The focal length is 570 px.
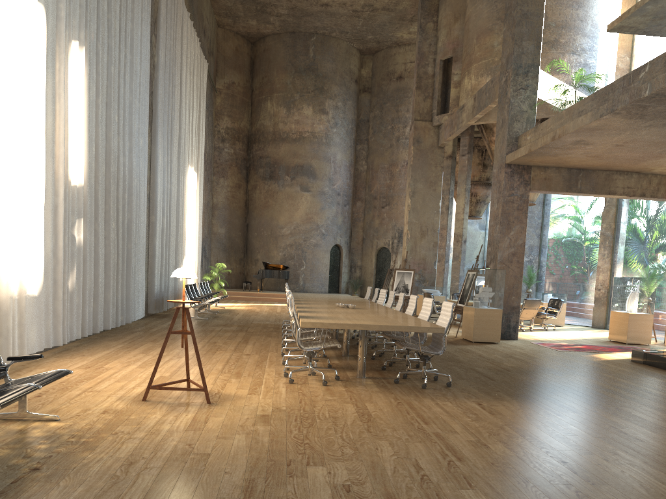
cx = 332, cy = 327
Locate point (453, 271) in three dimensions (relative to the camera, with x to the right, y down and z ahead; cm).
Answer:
(399, -183, 1889)

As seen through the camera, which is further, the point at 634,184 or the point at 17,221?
the point at 634,184

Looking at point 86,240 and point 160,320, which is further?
point 160,320

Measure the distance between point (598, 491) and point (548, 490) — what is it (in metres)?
0.33

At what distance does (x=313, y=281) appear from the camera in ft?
84.7

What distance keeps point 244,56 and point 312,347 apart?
75.7 ft

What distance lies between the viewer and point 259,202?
85.3 feet

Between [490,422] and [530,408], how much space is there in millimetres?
891

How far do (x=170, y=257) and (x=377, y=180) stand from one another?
13.9 meters

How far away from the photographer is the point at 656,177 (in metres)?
12.7

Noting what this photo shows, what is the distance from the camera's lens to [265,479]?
3.56 metres

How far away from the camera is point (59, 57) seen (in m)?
7.69

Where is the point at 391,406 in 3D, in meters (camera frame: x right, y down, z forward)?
(0.59, 0.80, 5.73)

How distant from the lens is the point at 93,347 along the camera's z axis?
8.58 metres

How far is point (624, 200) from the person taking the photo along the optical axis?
30.8 m

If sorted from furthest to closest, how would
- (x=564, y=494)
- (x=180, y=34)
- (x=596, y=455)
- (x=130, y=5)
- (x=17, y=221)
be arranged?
(x=180, y=34) > (x=130, y=5) > (x=17, y=221) > (x=596, y=455) > (x=564, y=494)

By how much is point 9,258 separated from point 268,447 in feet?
13.8

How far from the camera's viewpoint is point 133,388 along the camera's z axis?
594 centimetres

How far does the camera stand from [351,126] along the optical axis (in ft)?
86.3

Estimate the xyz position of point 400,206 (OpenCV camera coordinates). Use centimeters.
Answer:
(306, -545, 2598)

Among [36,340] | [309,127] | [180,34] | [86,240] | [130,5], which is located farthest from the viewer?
[309,127]

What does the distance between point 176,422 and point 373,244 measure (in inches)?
900

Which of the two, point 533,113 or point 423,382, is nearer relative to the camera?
point 423,382
